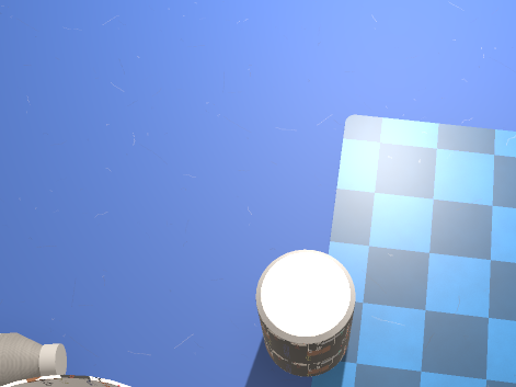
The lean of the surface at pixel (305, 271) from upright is 90 degrees.
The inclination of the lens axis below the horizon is 62 degrees.
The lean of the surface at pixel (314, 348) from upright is 0 degrees.
